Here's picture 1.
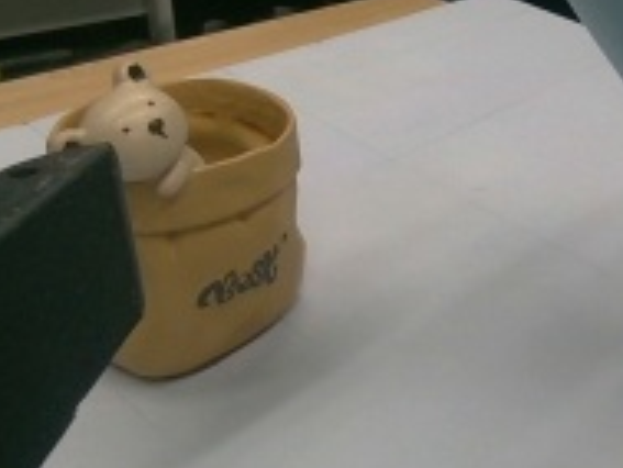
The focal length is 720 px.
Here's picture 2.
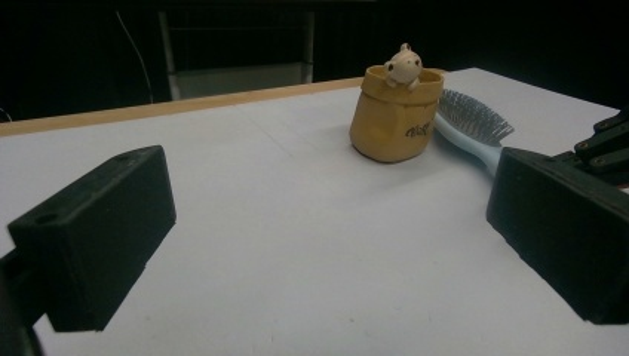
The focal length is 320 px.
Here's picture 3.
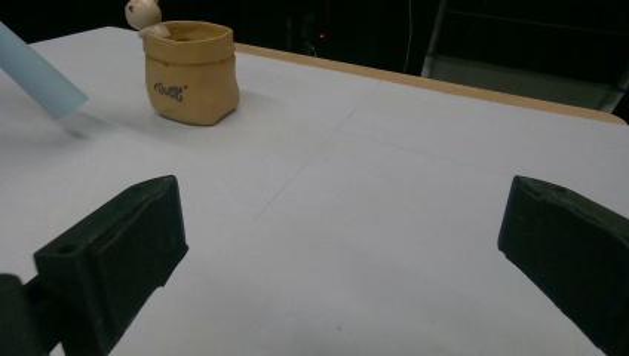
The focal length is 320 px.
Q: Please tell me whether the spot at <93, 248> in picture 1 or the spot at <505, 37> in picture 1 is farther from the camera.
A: The spot at <505, 37> in picture 1, it's more distant.
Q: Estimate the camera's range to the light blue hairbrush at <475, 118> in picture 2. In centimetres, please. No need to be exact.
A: It's 34 centimetres away.
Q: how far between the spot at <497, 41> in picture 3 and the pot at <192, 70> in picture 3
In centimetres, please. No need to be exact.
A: About 154 centimetres.
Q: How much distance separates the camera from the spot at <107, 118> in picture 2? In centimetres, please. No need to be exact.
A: It's 38 centimetres away.
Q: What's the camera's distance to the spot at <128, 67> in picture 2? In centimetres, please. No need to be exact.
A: The spot at <128, 67> in picture 2 sits about 143 centimetres away.
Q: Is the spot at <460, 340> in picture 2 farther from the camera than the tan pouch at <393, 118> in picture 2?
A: no
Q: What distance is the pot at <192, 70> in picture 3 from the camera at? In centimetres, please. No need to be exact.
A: That's 27 centimetres.
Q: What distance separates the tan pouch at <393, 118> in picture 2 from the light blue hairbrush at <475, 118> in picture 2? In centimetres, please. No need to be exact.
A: Straight line: 11 centimetres.
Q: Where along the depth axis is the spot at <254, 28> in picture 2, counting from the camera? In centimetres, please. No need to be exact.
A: 165 centimetres or so.
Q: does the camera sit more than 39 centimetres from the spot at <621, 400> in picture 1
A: no
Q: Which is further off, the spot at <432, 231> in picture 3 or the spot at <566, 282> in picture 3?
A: That's the spot at <432, 231> in picture 3.
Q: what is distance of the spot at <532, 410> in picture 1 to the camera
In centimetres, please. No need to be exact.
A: It's roughly 24 centimetres from the lens.
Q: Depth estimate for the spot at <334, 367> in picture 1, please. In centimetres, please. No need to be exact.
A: About 26 centimetres.
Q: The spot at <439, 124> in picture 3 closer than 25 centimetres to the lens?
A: no
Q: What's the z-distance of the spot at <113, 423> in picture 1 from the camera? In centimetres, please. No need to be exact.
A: 24 centimetres, roughly.
